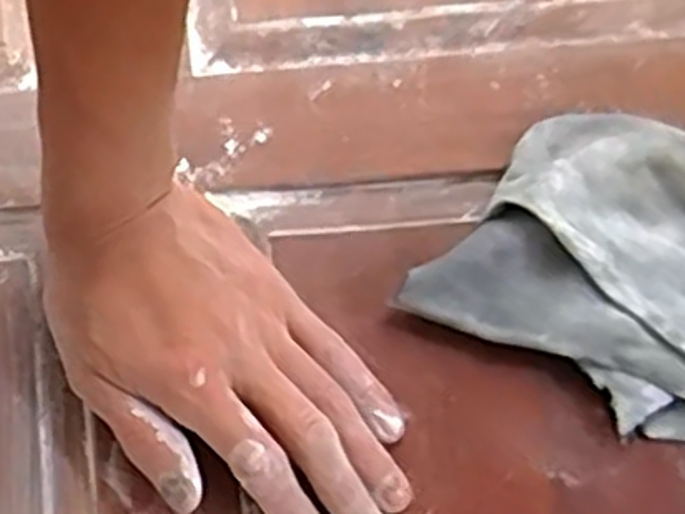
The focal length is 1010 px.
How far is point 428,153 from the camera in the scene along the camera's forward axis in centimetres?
47.7

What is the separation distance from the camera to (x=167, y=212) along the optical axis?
1.328 feet

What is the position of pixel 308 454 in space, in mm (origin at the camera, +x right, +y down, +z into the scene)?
(-15, 76, 388)

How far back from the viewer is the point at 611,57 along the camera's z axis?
50.8cm

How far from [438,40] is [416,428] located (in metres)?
0.182

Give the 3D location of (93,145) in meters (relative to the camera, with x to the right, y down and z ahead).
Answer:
(-0.090, -0.040, 0.358)

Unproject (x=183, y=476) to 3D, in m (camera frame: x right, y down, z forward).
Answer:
(-0.062, 0.085, 0.380)

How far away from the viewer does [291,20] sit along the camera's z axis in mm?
483

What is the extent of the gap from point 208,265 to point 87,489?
0.345 feet

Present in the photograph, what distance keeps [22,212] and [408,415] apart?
18.7 cm

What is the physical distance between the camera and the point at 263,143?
462 millimetres

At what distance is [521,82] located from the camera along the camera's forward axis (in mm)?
494

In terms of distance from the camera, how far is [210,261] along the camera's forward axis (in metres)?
0.408

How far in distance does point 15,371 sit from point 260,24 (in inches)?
7.78

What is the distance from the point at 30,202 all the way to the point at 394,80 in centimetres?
17.4

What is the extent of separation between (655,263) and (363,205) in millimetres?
120

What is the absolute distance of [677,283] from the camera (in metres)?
0.448

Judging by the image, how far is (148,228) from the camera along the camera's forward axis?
395mm
